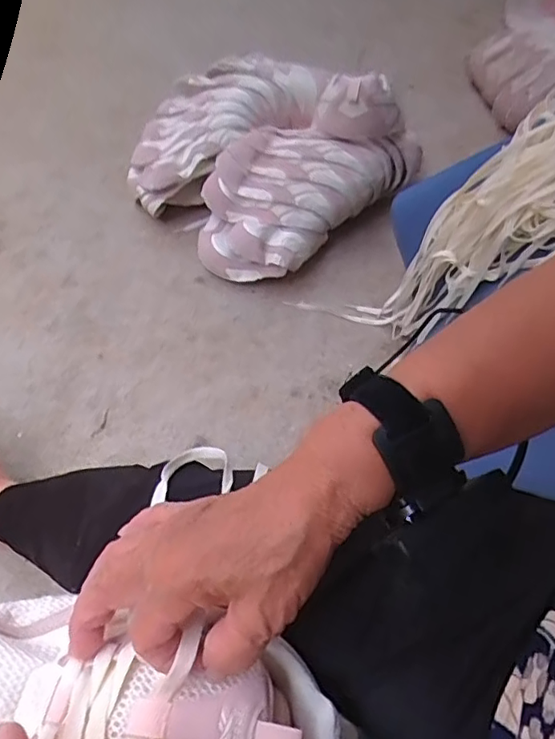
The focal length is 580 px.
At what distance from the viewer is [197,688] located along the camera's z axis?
0.274 metres

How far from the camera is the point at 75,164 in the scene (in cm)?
102.4

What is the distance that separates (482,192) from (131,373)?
50.8cm

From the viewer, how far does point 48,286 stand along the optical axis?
0.878 m

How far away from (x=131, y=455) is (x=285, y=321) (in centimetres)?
29.8

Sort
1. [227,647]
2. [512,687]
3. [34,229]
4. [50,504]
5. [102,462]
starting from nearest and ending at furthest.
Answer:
[227,647]
[512,687]
[50,504]
[102,462]
[34,229]

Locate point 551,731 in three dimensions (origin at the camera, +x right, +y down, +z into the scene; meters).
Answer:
(0.120, 0.159, 0.253)

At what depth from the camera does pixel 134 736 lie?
10.22 inches

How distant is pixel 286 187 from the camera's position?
2.761ft

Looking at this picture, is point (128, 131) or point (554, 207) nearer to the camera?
point (554, 207)

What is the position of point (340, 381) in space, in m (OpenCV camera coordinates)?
(0.094, 0.017, 0.859)

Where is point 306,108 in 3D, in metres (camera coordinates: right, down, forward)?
(0.047, -0.418, 0.924)

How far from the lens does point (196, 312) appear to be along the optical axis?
862mm

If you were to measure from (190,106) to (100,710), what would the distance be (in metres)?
0.865

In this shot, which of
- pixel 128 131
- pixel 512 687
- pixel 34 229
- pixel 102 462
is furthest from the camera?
pixel 128 131

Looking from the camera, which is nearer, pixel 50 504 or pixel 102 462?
pixel 50 504

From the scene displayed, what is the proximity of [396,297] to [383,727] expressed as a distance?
1.979ft

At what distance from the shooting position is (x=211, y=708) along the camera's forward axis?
10.49 inches

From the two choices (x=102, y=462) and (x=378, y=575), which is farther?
(x=102, y=462)

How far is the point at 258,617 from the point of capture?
0.789 ft

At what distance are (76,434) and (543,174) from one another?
2.091 ft

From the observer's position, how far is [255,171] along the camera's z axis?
2.809 ft

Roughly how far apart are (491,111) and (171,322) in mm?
817
